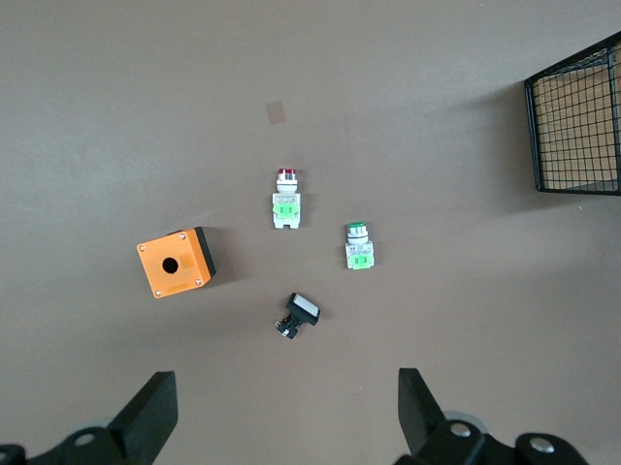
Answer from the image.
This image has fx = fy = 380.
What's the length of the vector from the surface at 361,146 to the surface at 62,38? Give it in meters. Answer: The distance separating the surface at 361,146 and the surface at 62,38 is roughly 0.436 m.
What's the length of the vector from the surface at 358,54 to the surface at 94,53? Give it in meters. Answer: The distance separating the surface at 358,54 and the surface at 94,53 is roughly 0.363 m.
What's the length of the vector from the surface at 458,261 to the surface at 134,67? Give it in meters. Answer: The distance separating the surface at 458,261 and the surface at 134,67 is roughly 0.534 m.
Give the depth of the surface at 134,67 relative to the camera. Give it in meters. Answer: Measured from the camera, the surface at 134,67 is 0.515 m away.
